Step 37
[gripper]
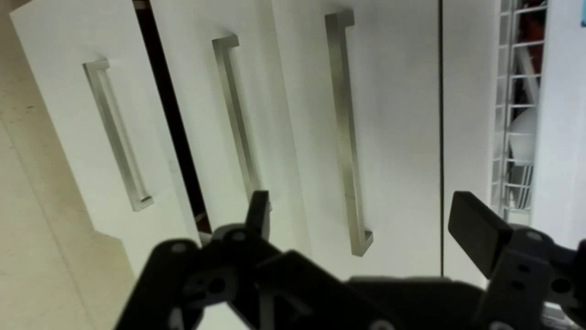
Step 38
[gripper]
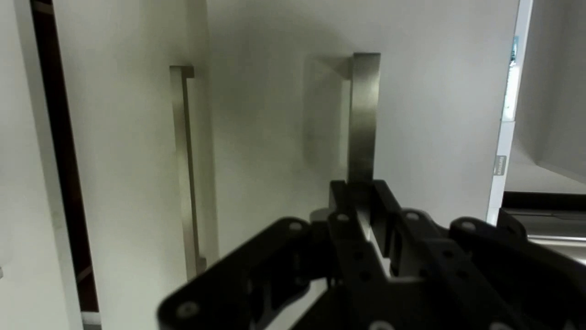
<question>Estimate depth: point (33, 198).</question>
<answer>Approx. 40 cm.</answer>
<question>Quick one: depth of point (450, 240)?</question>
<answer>Approx. 10 cm.</answer>
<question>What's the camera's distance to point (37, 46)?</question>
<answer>Approx. 36 cm.</answer>
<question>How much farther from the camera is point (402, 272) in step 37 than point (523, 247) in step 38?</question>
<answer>27 cm.</answer>
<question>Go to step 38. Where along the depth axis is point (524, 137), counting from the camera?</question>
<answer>Approx. 86 cm.</answer>
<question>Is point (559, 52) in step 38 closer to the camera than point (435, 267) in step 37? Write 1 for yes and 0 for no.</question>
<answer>0</answer>
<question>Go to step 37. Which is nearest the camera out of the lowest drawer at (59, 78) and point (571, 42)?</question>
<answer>Point (571, 42).</answer>
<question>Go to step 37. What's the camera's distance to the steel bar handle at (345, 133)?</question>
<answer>Approx. 31 cm.</answer>
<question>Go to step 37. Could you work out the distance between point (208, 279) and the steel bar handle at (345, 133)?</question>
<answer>Approx. 22 cm.</answer>
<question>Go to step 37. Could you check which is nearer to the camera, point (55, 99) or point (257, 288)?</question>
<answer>Point (257, 288).</answer>
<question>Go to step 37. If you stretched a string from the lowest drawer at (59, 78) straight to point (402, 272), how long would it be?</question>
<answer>Approx. 71 cm.</answer>
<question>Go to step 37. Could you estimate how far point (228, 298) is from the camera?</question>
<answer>Approx. 12 cm.</answer>
